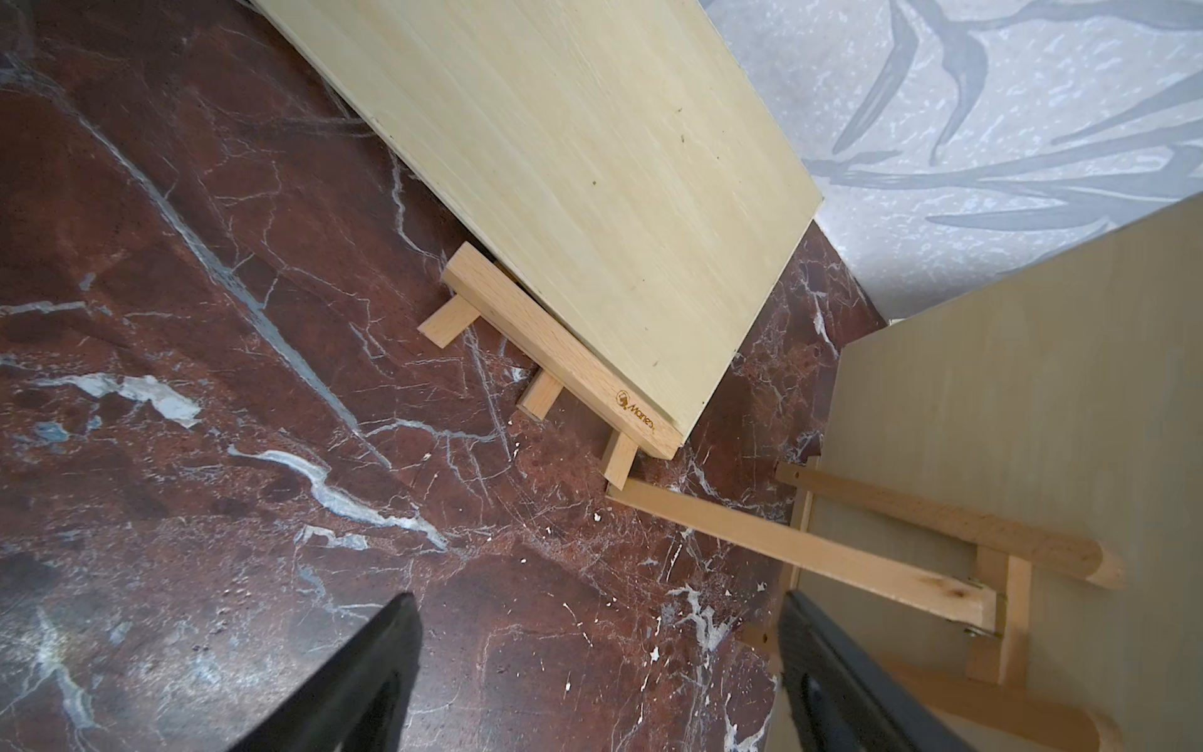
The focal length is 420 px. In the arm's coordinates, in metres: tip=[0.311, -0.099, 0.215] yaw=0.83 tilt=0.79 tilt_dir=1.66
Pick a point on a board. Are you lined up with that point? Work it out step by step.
Board: at (583, 121)
Spot straight below the gripper: (414, 486)
Offset right in the image ≈ 0.098 m
Offset up in the image ≈ 0.239 m
Image right, in the arm's axes = (cos(yaw), sin(yaw)) = (cos(0.83), sin(0.83)) = (0.675, 0.738)
Image up, in the arm's axes = (-sin(yaw), cos(yaw)) = (-0.738, 0.675)
Move = offset right × image right + offset up × image up = 0.098 × (0.675, 0.738) + 0.239 × (-0.738, 0.675) = (-0.110, 0.234) m
Target = tip + move = (0.311, -0.099) + (-0.110, 0.234) = (0.201, 0.135) m
Distance to move = √((-0.110)² + 0.234²) = 0.259 m
Lined up (within 0.02 m)? 0.259 ≥ 0.02, so no
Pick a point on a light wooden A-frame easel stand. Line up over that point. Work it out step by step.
Light wooden A-frame easel stand: at (490, 299)
Spot straight below the gripper: (414, 486)
Offset right in the image ≈ 0.031 m
Offset up in the image ≈ 0.106 m
Image right, in the arm's axes = (cos(yaw), sin(yaw)) = (cos(0.83), sin(0.83)) = (0.675, 0.738)
Image up, in the arm's axes = (-sin(yaw), cos(yaw)) = (-0.738, 0.675)
Move = offset right × image right + offset up × image up = 0.031 × (0.675, 0.738) + 0.106 × (-0.738, 0.675) = (-0.057, 0.094) m
Target = tip + move = (0.311, -0.099) + (-0.057, 0.094) = (0.254, -0.005) m
Distance to move = √((-0.057)² + 0.094²) = 0.110 m
Lined up before moving (within 0.02 m)? 0.110 ≥ 0.02, so no
